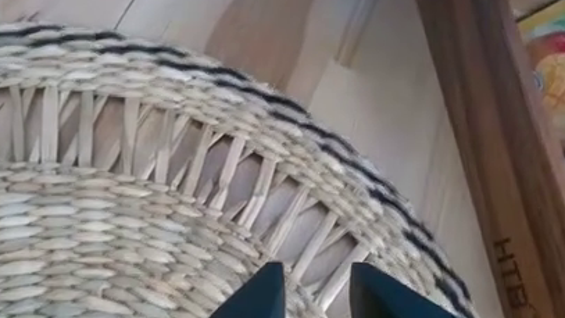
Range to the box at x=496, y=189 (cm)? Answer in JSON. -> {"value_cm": 20.3}
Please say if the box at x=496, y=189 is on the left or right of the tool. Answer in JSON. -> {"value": "right"}
